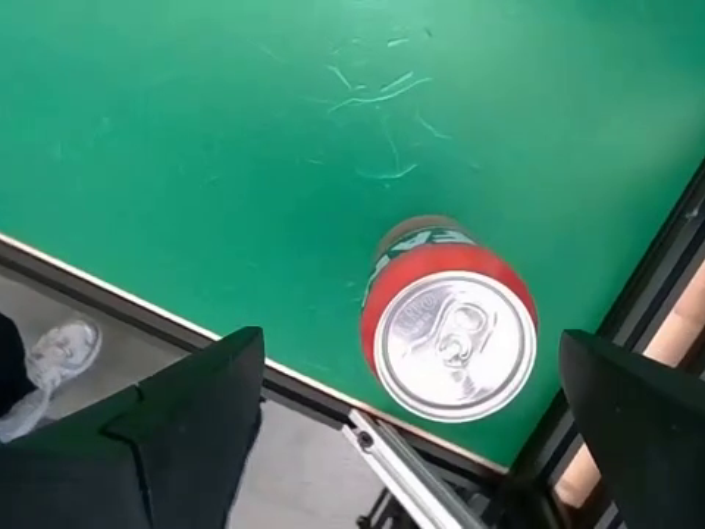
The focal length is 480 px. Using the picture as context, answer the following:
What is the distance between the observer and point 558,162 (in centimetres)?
24.7

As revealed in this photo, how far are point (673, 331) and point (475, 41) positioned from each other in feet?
0.623

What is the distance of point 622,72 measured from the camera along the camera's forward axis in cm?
23.4

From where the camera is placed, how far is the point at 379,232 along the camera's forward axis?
265mm

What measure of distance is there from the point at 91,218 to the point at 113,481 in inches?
10.16

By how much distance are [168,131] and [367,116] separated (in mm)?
111

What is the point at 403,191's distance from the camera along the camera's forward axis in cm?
25.8

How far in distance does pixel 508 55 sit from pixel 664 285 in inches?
5.76

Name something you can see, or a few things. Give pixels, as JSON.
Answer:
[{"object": "red can", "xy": [454, 331]}]

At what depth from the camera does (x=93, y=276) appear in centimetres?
28.4

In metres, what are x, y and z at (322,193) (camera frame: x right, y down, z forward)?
(-0.016, -0.039, 0.262)

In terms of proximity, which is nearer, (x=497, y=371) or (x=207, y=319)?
(x=497, y=371)

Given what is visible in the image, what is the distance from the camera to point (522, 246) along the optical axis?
258 millimetres

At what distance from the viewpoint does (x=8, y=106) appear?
0.270m

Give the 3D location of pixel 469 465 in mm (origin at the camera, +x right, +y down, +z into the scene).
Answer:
(72, 123, 286)

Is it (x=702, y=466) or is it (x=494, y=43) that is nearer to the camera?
(x=702, y=466)

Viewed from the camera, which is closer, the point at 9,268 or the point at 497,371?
the point at 497,371

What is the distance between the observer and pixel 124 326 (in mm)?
270
